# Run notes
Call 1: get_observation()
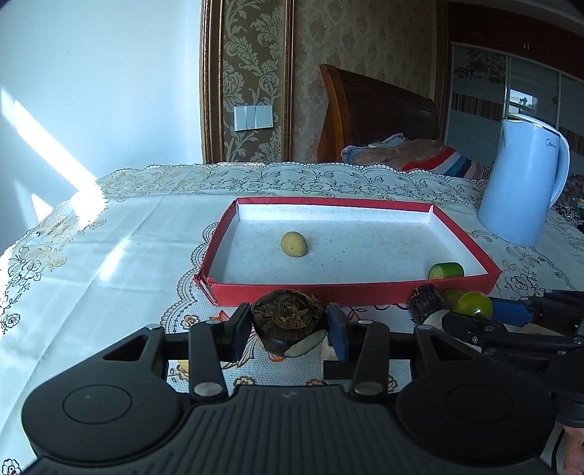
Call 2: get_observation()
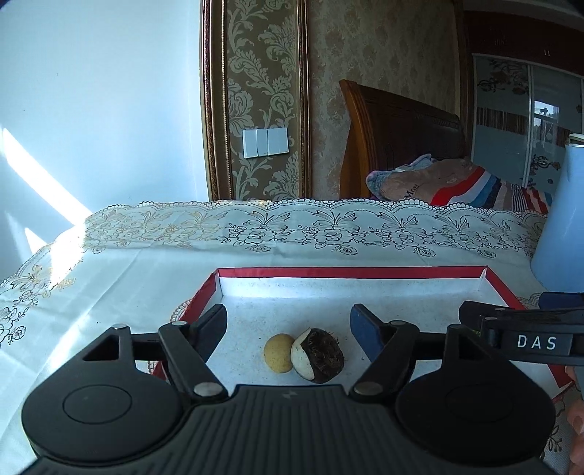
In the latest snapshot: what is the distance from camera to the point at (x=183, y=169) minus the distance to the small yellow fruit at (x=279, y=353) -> 55.5 cm
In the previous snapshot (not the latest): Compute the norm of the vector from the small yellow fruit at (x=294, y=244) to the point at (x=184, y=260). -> 13.2 cm
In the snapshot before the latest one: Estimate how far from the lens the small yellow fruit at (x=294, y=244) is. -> 31.3 cm
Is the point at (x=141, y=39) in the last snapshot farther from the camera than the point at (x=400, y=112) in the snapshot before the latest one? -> No
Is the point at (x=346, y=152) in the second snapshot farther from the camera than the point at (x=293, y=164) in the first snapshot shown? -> Yes
